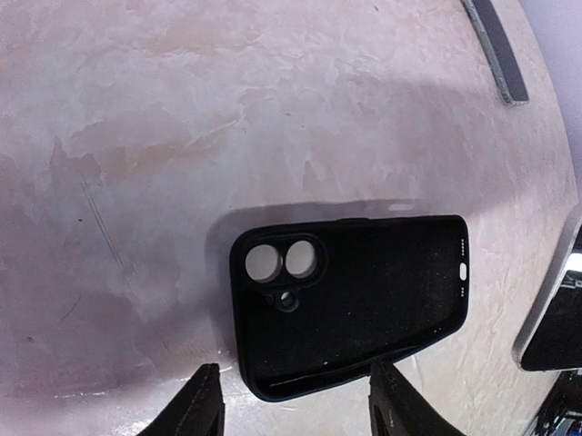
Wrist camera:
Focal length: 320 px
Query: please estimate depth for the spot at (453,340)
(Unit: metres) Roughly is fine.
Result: 0.19 metres
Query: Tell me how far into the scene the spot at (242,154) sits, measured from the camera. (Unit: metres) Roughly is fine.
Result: 0.13 metres
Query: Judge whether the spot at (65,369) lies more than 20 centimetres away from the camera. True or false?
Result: false
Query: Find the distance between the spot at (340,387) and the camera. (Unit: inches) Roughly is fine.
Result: 6 inches
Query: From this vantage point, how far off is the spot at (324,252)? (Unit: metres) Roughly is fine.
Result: 0.15 metres
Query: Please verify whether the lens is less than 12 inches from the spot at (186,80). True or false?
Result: true
